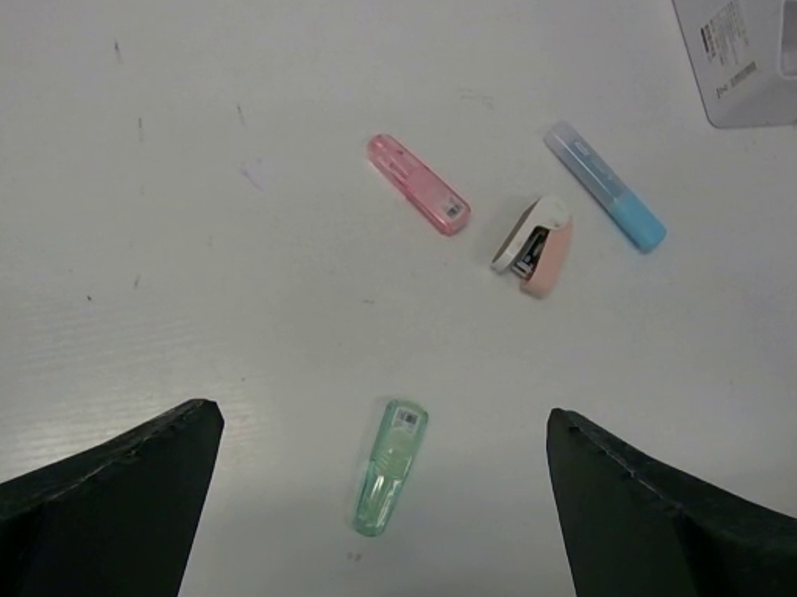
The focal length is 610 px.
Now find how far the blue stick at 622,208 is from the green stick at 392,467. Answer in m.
about 0.257 m
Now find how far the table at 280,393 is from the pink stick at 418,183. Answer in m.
about 0.169 m
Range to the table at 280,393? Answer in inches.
about 14.7 in
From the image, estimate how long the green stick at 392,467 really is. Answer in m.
about 0.085 m
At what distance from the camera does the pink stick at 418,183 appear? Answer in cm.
about 41.3 cm
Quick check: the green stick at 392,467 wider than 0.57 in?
yep
